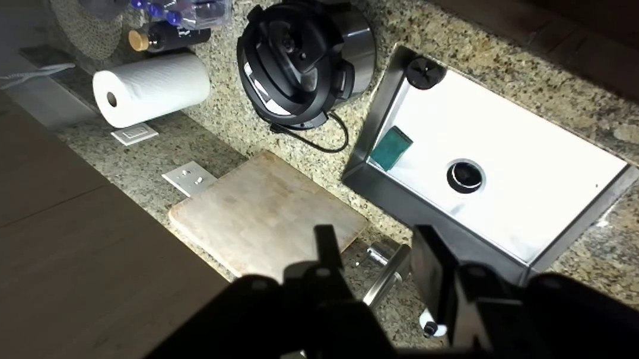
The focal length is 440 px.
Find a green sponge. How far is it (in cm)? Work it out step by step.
Location: (393, 144)
Endpoints: (377, 163), (403, 133)
Size in the image = sqrt((403 - 377)**2 + (163 - 133)**2) = 40 px
Real size ~ 10.9 cm
Depth = focal length * real size / size in the image = 440 * 10.9 / 40 = 119.9 cm
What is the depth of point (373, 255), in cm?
112.2
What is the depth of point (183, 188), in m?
1.175
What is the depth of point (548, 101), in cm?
79.0
